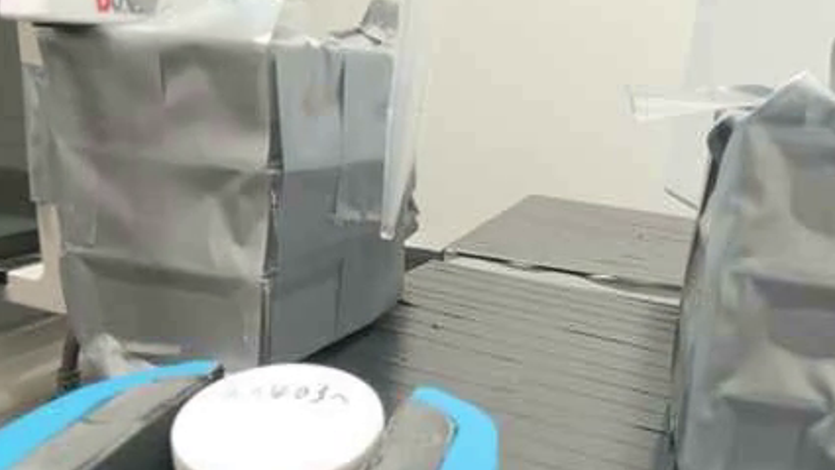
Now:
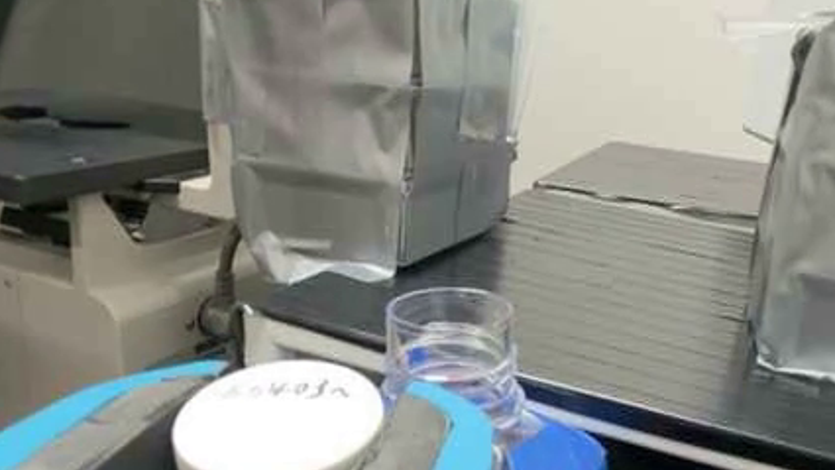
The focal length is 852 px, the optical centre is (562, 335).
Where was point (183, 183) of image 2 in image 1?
[11, 272]
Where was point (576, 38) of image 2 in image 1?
[498, 82]
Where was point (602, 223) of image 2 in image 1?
[512, 302]
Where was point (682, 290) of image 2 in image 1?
[597, 390]
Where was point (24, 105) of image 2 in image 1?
out of view
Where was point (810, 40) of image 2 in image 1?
[728, 128]
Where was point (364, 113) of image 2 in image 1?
[215, 199]
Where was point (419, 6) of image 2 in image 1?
[276, 78]
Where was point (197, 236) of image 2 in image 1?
[37, 327]
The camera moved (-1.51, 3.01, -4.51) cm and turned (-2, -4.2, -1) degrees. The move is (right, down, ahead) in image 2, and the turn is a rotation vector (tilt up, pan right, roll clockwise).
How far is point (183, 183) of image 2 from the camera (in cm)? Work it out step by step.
Same point in image 1: (11, 272)
Lens distortion: too large to triangulate
Depth by eye: about 40.4 cm
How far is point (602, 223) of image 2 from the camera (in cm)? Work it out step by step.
Same point in image 1: (512, 302)
Lens distortion: small
Without the rotation = (512, 302) rotated by (2, 4.2, 1) degrees = (575, 272)
Parallax in y = 272 - 223 = 49 px
Pixels from centre = 272 - 335 = -63 px
Depth = (focal length * move down - pixels from centre * move ahead) / parallax = (852 * 3.01 - (-63) * (-4.51)) / 49 = (2564.52 - 284.13) / 49 = 2280.39 / 49 = 46.5 cm
